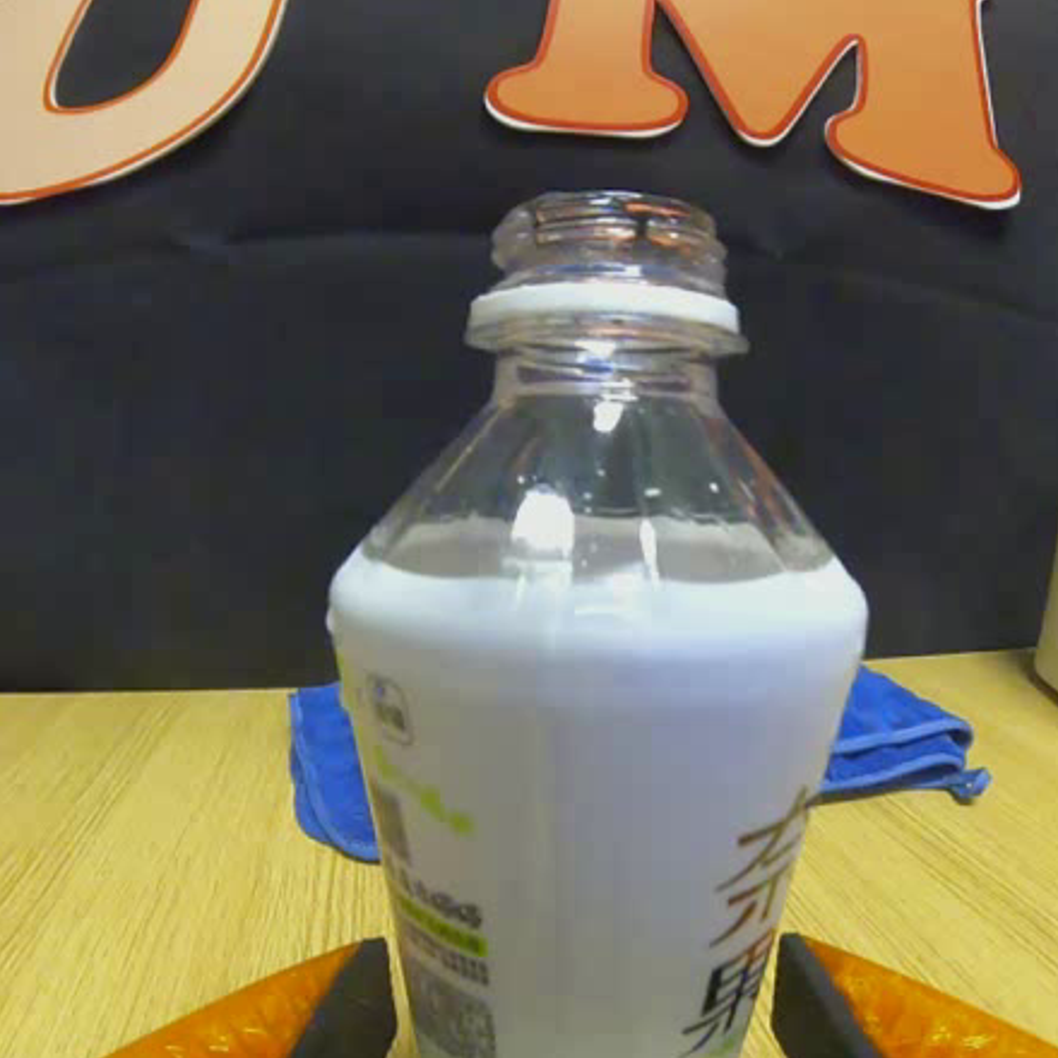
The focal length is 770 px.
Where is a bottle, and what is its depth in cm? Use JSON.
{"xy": [590, 602], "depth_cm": 6.5}
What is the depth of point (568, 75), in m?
0.34
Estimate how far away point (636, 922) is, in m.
0.07
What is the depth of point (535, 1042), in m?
0.08
